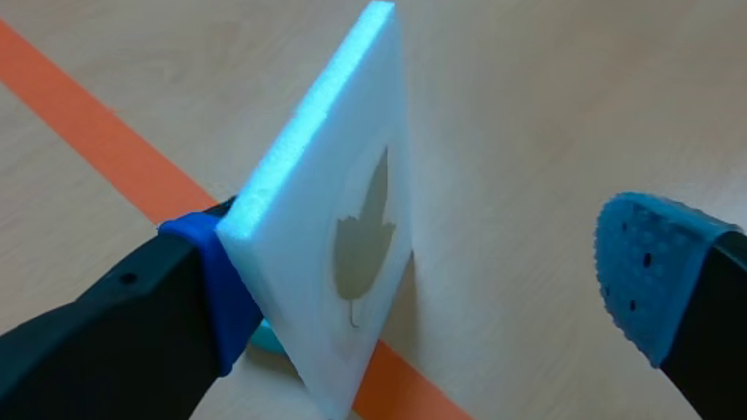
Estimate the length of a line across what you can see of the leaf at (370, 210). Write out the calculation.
True span ≈ 3.4 cm
Edge pixels: (342, 298), (388, 158)
Span in pixels = √((388 - 342)² + (298 - 158)²) = 147 px
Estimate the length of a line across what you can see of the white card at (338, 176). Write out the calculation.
True span ≈ 6.7 cm
Edge pixels: (277, 336), (397, 26)
Span in pixels = √((397 - 277)² + (336 - 26)²) = 332 px
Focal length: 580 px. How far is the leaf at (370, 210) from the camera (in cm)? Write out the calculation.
Distance from the camera = focal length × true span / span in pixels = 580 × 3.4 / 147 = 13.4 cm
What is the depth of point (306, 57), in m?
0.242
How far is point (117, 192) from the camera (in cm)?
20.2
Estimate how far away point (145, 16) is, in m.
0.261
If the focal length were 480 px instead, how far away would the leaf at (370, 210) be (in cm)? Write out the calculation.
Distance from the camera = focal length × true span / span in pixels = 480 × 3.4 / 147 = 11.1 cm
